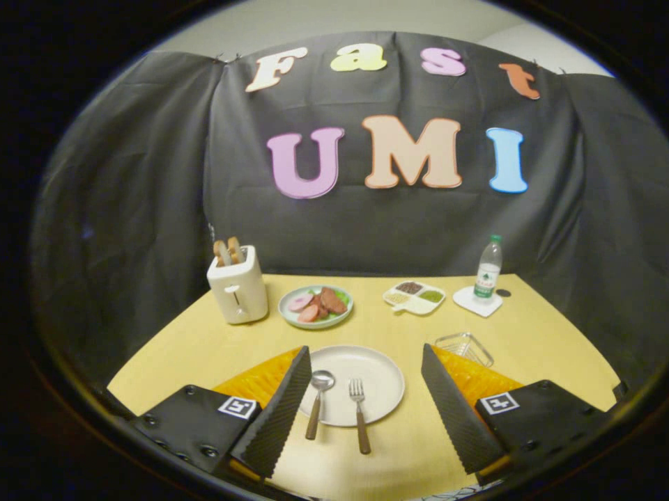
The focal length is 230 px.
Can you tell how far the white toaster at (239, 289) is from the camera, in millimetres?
It's roughly 516 mm from the lens.
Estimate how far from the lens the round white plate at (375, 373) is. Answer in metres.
The round white plate at (375, 373) sits about 0.359 m away.
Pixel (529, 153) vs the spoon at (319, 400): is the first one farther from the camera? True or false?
true
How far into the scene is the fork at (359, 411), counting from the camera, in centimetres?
Roughly 26.5 cm.
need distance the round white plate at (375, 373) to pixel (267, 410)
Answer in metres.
Straight line: 0.361 m.
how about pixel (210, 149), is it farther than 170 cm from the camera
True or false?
false
